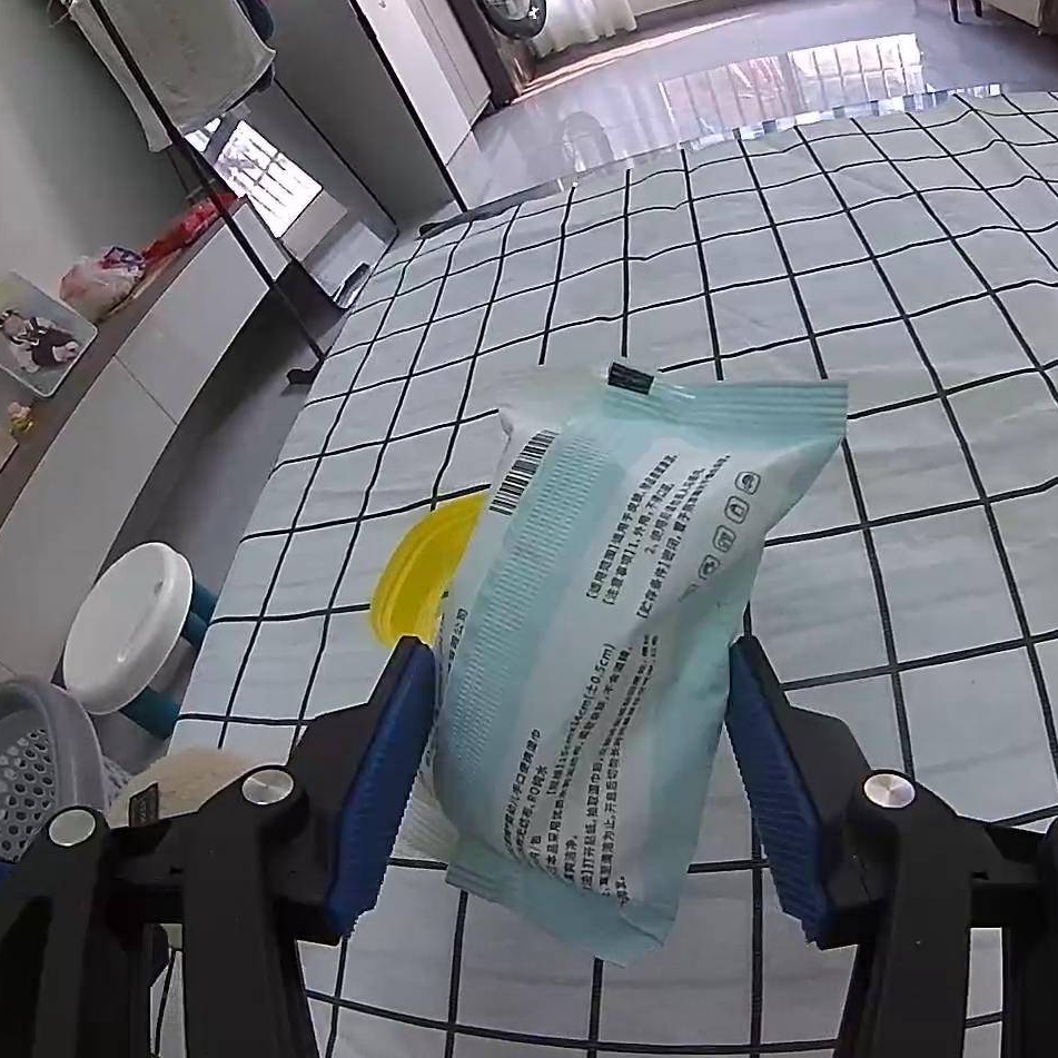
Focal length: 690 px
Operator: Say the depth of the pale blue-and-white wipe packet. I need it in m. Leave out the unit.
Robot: 0.104
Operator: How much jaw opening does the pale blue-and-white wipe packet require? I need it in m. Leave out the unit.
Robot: 0.048
